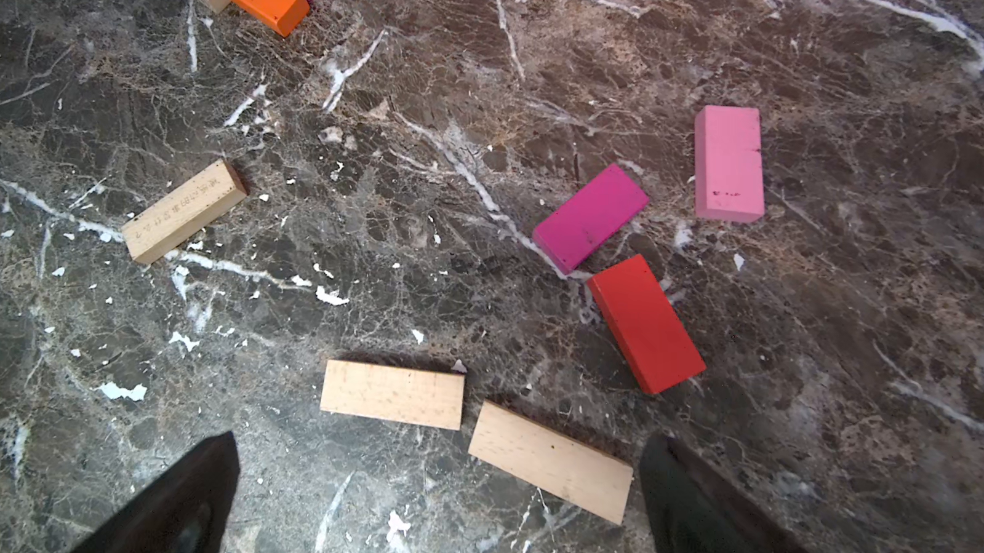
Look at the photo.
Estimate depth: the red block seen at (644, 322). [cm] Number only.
21.3
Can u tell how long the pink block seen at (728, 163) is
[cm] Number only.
6.3
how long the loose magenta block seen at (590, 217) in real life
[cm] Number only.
6.3
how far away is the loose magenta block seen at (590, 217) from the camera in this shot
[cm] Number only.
23.1
